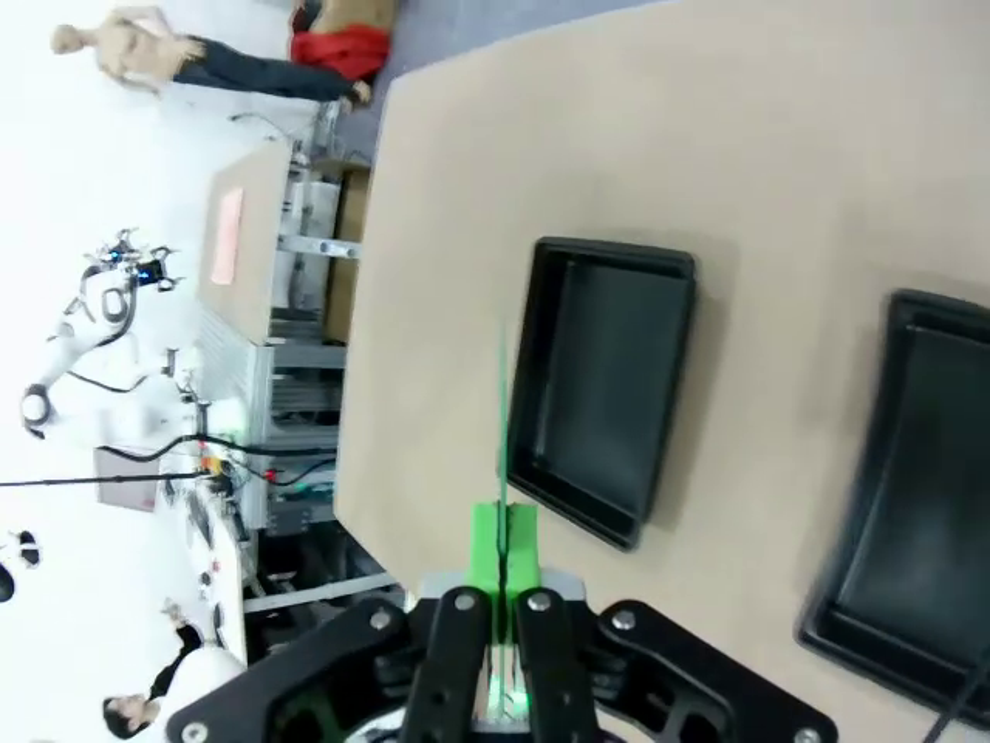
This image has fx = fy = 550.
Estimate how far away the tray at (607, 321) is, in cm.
37.2
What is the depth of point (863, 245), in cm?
24.8
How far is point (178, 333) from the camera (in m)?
2.651
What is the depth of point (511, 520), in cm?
13.9
